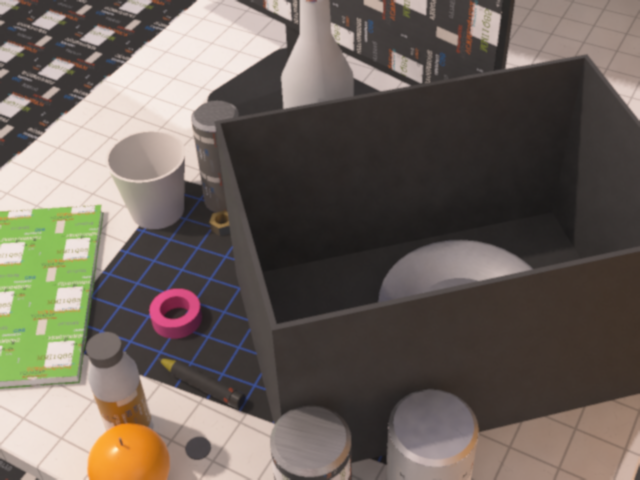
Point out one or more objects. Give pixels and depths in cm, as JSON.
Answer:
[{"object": "can", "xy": [431, 438], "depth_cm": 75.1}, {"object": "cup", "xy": [148, 163], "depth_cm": 109.8}]

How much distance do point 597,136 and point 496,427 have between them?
1.012 ft

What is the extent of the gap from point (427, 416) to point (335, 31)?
52.0 centimetres

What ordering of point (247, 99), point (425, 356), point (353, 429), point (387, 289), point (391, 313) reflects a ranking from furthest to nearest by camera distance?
point (247, 99), point (387, 289), point (353, 429), point (425, 356), point (391, 313)

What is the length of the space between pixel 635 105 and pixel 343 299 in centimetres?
51.1

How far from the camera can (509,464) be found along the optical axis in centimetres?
85.7

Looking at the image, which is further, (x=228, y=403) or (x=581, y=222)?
(x=581, y=222)

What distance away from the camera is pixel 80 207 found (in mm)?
1096

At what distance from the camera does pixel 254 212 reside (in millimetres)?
961

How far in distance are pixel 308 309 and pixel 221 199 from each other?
181 millimetres

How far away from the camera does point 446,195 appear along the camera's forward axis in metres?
1.014

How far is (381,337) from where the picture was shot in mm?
735

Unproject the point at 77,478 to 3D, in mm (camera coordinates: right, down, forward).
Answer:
(-226, 223, 860)

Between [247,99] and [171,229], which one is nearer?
[171,229]

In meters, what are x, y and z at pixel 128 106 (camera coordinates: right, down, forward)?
(-0.260, -0.181, 1.250)

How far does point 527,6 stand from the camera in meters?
1.391

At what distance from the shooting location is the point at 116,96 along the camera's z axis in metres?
1.267

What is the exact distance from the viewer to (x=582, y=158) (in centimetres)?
97.3
